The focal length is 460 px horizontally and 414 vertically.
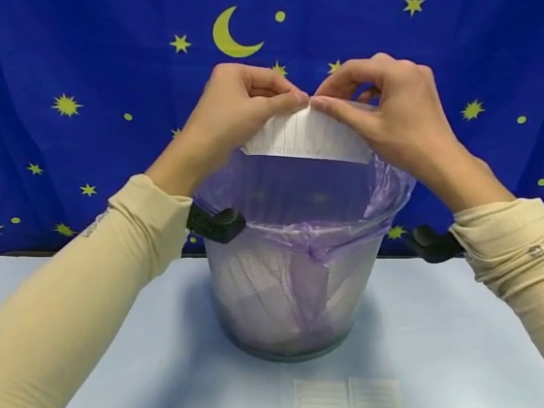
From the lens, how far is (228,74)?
1.400ft

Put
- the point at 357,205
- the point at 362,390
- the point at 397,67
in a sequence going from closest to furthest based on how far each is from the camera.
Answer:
the point at 397,67
the point at 362,390
the point at 357,205

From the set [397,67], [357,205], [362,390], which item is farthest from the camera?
[357,205]

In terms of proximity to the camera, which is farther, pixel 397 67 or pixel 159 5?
pixel 159 5

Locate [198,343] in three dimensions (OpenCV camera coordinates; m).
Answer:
(-0.107, 0.228, 0.654)

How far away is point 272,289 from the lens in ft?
1.79

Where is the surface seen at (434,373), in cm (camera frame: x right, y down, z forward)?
(22.8, 26.5, 62.2)

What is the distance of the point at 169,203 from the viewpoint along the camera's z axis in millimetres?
359

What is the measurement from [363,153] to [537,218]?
0.18m

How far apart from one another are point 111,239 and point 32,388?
0.395ft

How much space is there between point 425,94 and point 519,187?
56.5cm

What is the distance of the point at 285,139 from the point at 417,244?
0.16 metres

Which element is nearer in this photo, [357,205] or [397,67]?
[397,67]

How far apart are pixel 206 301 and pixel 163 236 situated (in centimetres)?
40.0

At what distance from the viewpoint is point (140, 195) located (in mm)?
358

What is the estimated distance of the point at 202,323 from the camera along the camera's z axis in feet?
2.26

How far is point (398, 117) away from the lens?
377mm

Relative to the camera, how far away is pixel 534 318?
12.58 inches

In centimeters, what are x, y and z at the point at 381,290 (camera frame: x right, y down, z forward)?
(19.1, 16.9, 79.1)

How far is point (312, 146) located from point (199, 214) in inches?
5.55

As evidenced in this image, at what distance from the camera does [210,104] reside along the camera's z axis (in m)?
0.41

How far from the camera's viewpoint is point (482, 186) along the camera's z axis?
0.35m
